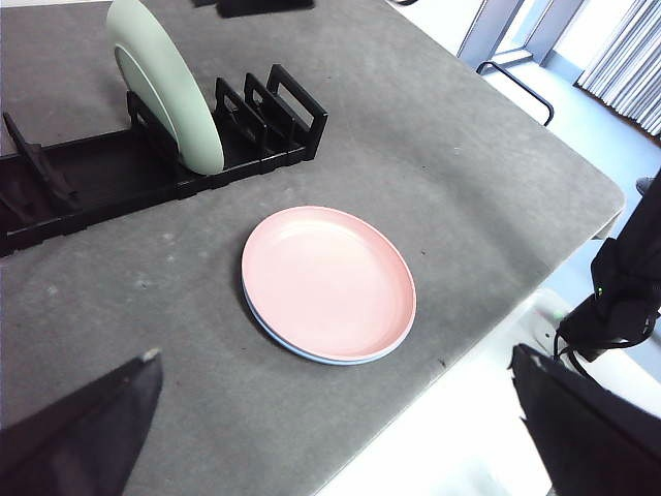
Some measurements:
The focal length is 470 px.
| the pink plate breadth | 20.2 centimeters |
